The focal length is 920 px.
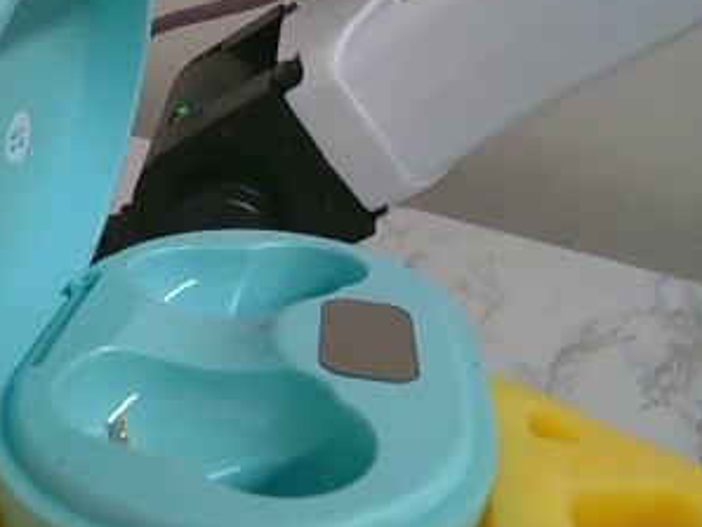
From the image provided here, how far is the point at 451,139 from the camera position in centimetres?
26.5

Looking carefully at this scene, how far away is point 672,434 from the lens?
0.57 m

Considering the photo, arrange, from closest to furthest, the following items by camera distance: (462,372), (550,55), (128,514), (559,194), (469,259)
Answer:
(128,514) < (462,372) < (550,55) < (469,259) < (559,194)

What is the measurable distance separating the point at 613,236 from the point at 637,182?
5.4cm

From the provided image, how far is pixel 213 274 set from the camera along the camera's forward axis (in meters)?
0.10

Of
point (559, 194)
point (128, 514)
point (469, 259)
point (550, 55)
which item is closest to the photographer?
point (128, 514)

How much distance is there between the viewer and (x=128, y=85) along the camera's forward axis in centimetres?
10.3

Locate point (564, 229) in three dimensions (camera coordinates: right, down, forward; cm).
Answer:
(17.3, -3.0, 78.5)

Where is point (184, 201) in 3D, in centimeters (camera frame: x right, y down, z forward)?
(-4.8, -1.8, 26.1)

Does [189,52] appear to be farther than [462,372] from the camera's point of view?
Yes

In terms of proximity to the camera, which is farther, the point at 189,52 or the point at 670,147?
the point at 189,52

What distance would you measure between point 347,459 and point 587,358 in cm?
55.9

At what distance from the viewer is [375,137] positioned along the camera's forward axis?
0.850 ft

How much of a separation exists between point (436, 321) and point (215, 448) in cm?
2.6

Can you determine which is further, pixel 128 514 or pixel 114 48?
pixel 114 48

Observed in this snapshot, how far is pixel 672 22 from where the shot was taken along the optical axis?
246 millimetres

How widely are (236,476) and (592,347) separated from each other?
57.1cm

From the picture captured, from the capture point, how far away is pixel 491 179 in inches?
30.73

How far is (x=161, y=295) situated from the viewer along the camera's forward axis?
0.335 feet

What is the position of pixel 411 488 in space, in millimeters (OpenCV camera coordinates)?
(4, 16, 71)

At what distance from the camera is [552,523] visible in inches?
2.94

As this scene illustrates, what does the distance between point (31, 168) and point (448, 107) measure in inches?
7.07

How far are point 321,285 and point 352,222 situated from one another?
0.17 metres
